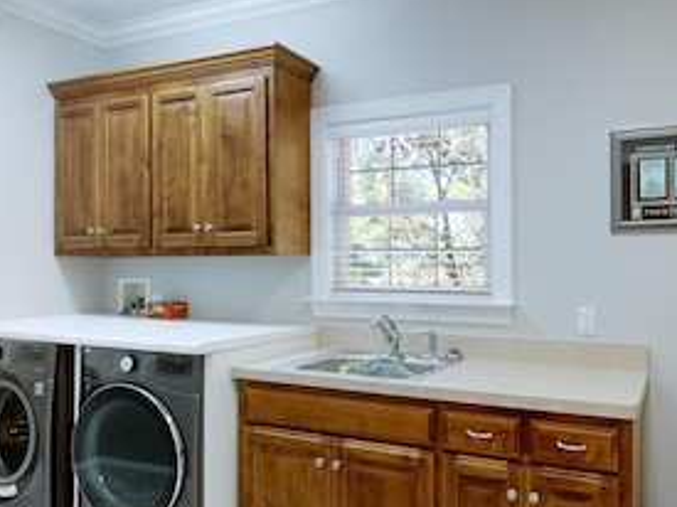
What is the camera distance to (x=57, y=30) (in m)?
3.69

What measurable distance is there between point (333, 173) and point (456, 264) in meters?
0.80

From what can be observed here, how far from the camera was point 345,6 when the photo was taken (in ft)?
9.88

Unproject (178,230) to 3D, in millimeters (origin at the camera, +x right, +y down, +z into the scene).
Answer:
(-771, -113, 3185)

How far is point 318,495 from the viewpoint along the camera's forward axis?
7.46 feet

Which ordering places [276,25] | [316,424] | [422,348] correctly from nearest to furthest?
[316,424] < [422,348] < [276,25]

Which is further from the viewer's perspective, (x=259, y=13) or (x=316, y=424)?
(x=259, y=13)

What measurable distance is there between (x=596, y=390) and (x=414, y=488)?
2.39 feet

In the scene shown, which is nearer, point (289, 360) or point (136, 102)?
point (289, 360)

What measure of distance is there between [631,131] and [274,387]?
178 centimetres

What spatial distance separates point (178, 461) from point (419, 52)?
2.06m

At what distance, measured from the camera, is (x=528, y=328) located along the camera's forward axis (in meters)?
2.50

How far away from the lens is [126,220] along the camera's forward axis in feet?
11.1

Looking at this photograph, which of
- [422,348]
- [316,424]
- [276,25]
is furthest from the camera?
[276,25]

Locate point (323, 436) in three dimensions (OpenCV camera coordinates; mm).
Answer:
(-32, 699, 2272)

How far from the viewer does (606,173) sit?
233cm

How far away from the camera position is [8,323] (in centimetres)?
333

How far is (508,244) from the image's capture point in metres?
2.54

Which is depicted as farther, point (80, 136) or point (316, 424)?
point (80, 136)

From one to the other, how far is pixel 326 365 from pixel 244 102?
1304 mm

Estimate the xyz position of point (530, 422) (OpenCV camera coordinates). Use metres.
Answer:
(0.65, 0.56, 1.87)

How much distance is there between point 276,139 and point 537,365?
1.58 m

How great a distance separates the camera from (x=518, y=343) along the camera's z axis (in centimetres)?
250
